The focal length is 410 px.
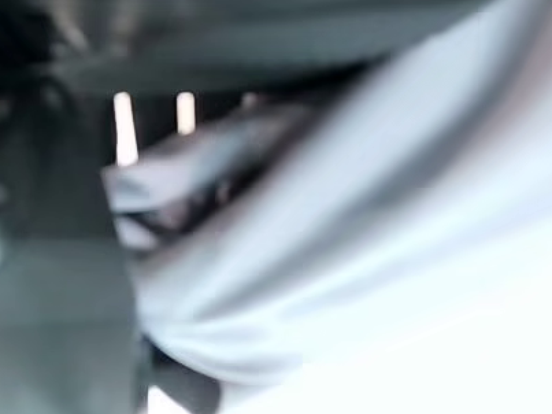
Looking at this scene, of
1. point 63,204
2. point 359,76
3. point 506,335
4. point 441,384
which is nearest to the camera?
point 63,204

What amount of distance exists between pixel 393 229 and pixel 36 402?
90 millimetres

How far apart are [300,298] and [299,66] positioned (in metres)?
0.06

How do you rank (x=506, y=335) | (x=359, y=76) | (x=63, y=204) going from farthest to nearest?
(x=506, y=335), (x=359, y=76), (x=63, y=204)

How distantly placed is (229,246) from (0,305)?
0.06 metres

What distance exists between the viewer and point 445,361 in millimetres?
167

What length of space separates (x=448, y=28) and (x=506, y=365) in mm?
110

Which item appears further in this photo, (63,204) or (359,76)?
(359,76)

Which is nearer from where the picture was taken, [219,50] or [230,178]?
[219,50]

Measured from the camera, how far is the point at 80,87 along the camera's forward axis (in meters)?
0.08

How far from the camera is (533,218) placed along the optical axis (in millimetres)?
112

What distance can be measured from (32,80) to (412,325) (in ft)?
0.39

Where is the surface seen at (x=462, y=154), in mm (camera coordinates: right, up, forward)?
(45, 13, 109)

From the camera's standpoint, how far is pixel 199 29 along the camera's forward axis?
67mm

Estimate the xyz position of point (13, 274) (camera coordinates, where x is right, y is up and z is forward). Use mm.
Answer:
(-42, -11, 62)

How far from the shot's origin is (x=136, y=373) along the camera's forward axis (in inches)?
3.70

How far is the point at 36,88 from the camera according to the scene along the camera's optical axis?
0.06 meters

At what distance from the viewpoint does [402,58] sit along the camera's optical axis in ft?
0.34

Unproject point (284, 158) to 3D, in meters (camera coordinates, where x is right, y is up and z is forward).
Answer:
(0.002, 0.013, 0.107)

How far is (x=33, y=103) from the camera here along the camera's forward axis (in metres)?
0.06

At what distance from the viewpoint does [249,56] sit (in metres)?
0.08

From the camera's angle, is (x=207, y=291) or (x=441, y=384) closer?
(x=207, y=291)
